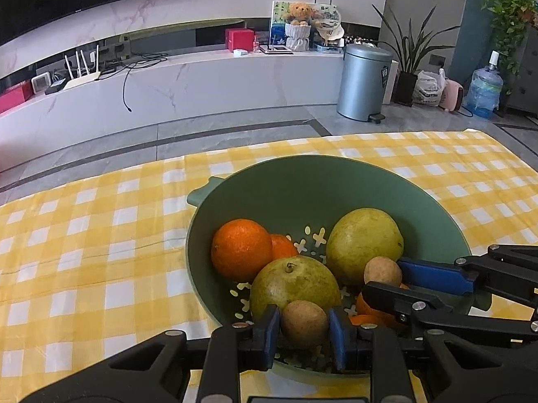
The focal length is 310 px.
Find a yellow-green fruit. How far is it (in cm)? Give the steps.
Location: (284, 281)
Opposite edges: (250, 291), (336, 281)
Apparent size = √((336 - 250)² + (291 - 281)²) = 87 px
Physical size ≈ 5.5 cm
Distance from the camera = focal length · physical size / apparent size = 310 · 5.5 / 87 = 19.6 cm
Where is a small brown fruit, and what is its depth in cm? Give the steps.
Location: (382, 270)
Opposite edges: (364, 268), (401, 272)
Apparent size = √((401 - 364)² + (272 - 268)²) = 37 px
Physical size ≈ 2.4 cm
Distance from the camera = focal length · physical size / apparent size = 310 · 2.4 / 37 = 20.1 cm
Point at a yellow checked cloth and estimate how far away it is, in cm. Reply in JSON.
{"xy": [81, 266], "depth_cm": 24.6}
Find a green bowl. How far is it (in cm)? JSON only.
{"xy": [298, 197], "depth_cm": 27.5}
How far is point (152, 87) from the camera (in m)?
1.191
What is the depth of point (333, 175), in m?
0.271
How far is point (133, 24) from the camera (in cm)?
108.7
